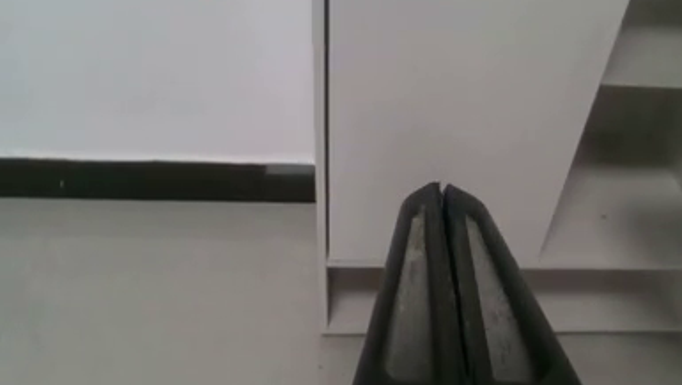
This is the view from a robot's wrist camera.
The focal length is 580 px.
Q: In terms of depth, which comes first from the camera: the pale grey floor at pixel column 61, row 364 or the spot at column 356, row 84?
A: spot at column 356, row 84
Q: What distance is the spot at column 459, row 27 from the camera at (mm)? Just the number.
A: 428
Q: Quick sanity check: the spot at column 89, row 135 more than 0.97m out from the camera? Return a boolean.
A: false
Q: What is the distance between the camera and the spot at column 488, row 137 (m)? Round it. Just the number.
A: 0.49
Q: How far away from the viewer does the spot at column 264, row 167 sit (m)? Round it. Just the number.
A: 0.78
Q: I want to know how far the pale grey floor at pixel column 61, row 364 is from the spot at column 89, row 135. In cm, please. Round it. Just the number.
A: 29
